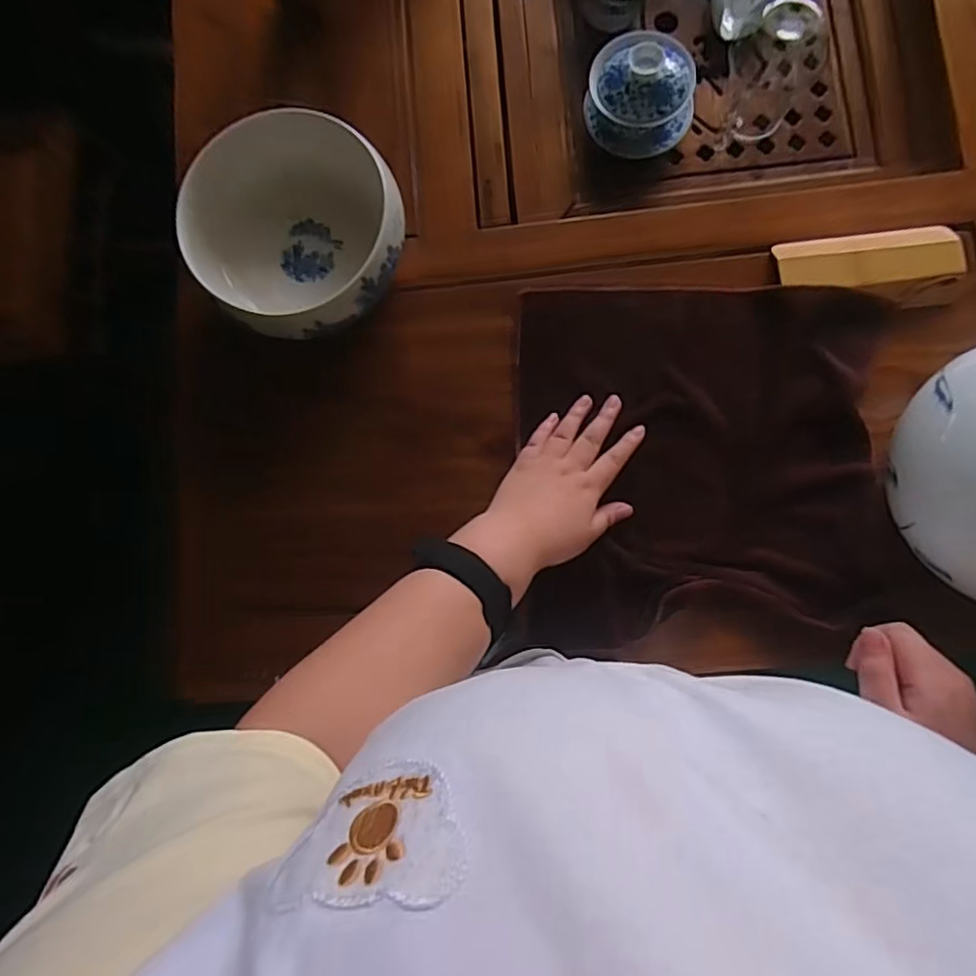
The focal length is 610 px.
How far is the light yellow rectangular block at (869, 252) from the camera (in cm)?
52.7
